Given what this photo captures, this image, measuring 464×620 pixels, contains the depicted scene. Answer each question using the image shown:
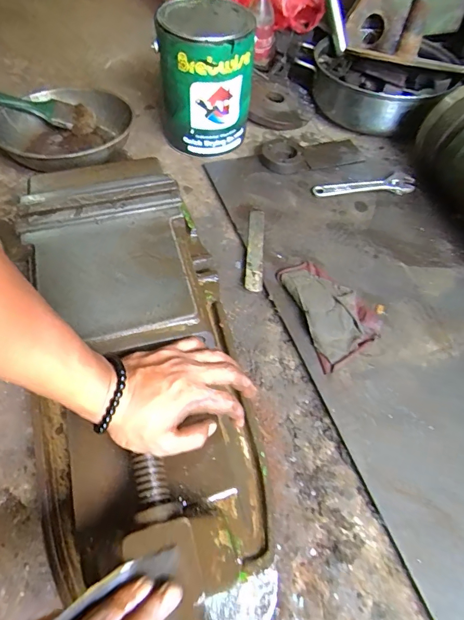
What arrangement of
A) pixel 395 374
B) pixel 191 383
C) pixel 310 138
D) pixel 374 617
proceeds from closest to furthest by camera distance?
pixel 191 383 < pixel 374 617 < pixel 395 374 < pixel 310 138

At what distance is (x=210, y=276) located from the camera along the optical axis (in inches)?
23.16

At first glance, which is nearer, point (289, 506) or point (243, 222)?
point (289, 506)

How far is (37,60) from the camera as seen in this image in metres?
0.995

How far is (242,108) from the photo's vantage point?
0.745m

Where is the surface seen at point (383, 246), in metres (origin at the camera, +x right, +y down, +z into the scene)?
(0.254, -0.106, 0.667)

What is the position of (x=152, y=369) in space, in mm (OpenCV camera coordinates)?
(-72, 54, 358)

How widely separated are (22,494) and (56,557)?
89 mm

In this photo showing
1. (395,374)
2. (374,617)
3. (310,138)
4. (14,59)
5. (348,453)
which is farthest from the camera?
(14,59)

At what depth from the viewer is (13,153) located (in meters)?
0.683

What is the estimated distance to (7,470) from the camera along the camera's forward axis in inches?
17.92

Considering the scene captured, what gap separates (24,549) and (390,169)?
83.4 cm

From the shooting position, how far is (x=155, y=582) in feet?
0.952

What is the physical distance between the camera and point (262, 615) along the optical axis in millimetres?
378

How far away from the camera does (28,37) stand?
107.6cm

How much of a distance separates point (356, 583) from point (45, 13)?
1522mm

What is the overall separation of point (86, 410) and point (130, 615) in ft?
0.475

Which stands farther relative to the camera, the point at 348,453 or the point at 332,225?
the point at 332,225

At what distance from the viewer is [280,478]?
46.2cm

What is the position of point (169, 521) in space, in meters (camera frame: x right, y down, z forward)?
(-0.050, 0.168, 0.317)

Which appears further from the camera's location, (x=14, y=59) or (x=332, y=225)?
(x=14, y=59)

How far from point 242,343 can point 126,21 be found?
1.077 m

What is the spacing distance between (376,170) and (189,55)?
15.86 inches
